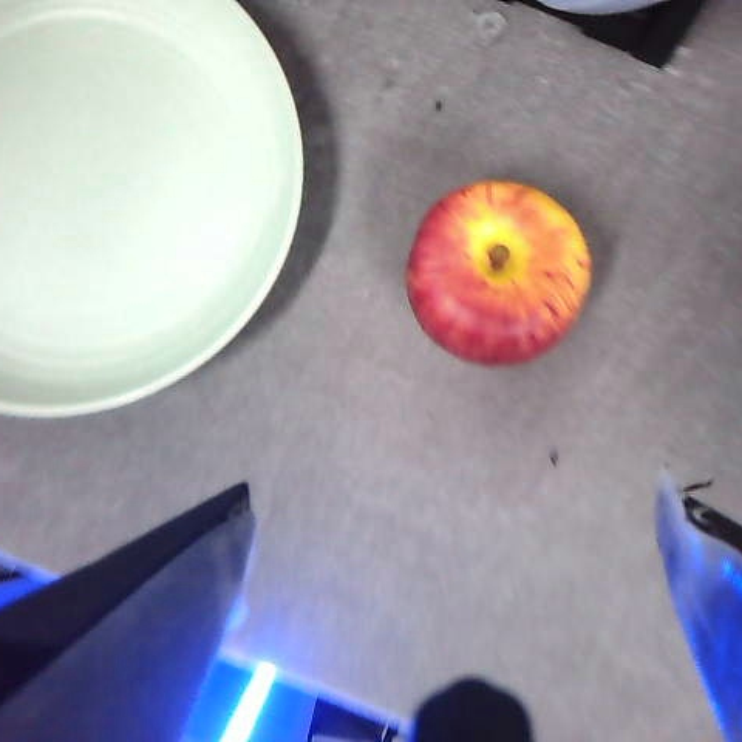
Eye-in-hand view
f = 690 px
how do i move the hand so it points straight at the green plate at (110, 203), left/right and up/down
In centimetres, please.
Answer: left 15.1, up 3.0
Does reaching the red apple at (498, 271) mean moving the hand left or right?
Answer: right
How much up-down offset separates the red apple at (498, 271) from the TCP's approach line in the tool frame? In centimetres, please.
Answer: up 1.4
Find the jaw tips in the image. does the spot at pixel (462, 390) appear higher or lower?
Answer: higher
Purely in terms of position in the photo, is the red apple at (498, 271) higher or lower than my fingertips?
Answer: higher
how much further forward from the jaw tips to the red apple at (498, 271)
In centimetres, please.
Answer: 13.4
